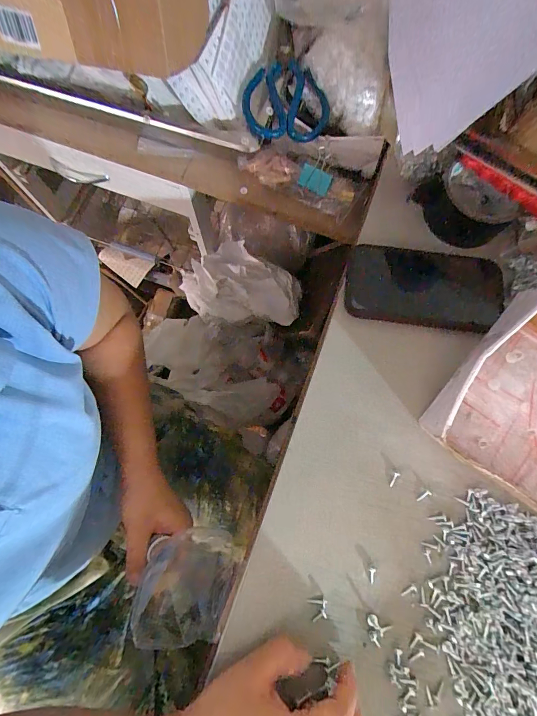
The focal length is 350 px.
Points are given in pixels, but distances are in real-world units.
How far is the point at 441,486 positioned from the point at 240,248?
0.569 m

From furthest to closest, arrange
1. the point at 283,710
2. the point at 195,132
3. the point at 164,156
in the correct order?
the point at 164,156, the point at 195,132, the point at 283,710

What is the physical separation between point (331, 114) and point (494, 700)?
0.610 m

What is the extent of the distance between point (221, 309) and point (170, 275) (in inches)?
14.50

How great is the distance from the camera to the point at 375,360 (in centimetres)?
36.0

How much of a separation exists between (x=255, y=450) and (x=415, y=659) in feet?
0.998

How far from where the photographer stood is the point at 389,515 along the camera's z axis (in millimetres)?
319

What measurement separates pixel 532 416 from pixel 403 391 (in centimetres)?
11.0

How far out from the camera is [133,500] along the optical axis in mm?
363

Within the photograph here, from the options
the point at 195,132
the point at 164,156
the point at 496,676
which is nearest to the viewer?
the point at 496,676

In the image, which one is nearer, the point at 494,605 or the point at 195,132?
the point at 494,605

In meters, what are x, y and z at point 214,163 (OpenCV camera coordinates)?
(-0.076, -0.274, 0.493)

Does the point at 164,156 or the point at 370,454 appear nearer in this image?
the point at 370,454

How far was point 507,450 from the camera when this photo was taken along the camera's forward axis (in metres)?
0.312

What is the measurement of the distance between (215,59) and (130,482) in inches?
18.77

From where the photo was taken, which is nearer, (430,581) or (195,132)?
(430,581)

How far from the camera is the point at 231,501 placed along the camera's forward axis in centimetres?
47.9

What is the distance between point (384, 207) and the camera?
444mm

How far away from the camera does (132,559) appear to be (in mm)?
349

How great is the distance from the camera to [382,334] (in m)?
0.366

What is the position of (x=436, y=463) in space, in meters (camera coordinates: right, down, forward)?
(0.159, 0.100, 0.332)

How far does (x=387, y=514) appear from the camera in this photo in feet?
1.048

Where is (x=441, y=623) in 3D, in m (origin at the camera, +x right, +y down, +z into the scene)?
(0.146, 0.225, 0.295)
